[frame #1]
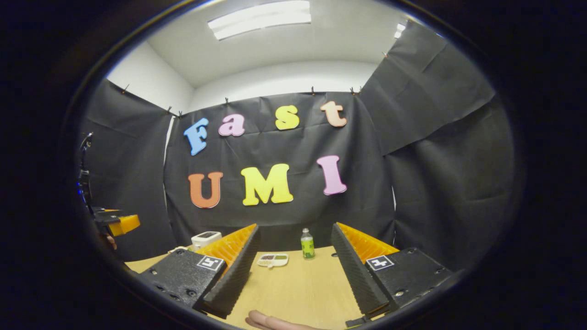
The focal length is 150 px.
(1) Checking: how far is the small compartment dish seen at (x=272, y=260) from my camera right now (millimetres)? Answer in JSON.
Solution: {"value_mm": 641}
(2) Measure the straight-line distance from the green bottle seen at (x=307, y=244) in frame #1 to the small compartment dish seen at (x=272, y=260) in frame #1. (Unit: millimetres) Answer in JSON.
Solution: {"value_mm": 220}
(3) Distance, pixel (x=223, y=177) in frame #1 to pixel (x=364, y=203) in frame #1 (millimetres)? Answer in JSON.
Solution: {"value_mm": 1061}
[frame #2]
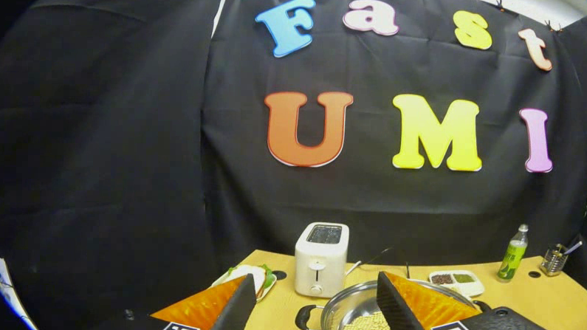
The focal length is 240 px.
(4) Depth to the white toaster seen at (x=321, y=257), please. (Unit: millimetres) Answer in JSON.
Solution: {"value_mm": 473}
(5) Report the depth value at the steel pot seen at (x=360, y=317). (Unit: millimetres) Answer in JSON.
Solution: {"value_mm": 328}
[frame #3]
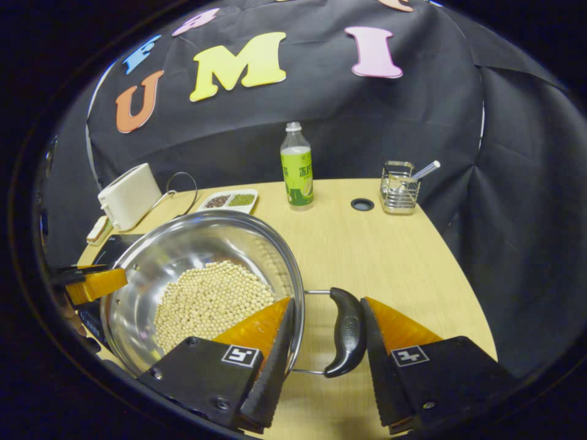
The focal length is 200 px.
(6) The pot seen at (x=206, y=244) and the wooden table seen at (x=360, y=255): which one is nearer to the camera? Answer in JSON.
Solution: {"value": "pot"}
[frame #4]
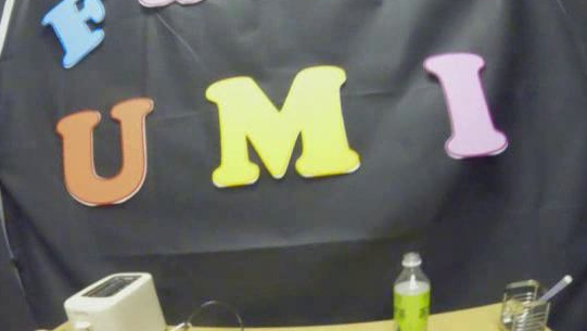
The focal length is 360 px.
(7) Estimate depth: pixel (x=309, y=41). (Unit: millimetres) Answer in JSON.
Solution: {"value_mm": 875}
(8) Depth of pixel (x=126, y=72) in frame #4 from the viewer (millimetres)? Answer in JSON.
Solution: {"value_mm": 878}
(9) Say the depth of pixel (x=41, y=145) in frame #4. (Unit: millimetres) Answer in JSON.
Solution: {"value_mm": 844}
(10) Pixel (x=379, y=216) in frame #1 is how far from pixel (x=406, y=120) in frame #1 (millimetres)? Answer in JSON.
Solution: {"value_mm": 764}
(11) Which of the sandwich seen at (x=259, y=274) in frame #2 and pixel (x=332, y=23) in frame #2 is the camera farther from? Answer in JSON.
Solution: {"value": "pixel (x=332, y=23) in frame #2"}
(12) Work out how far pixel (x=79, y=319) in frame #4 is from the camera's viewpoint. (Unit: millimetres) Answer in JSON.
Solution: {"value_mm": 488}
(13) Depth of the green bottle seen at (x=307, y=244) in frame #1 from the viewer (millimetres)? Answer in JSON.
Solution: {"value_mm": 639}
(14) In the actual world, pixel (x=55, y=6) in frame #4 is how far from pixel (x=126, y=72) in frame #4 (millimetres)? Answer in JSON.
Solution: {"value_mm": 461}
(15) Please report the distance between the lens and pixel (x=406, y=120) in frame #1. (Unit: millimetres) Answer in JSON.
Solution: {"value_mm": 675}
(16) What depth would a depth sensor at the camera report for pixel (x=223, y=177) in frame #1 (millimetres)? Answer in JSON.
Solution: {"value_mm": 1026}
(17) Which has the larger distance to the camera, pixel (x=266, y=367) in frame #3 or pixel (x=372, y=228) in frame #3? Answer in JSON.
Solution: {"value": "pixel (x=372, y=228) in frame #3"}
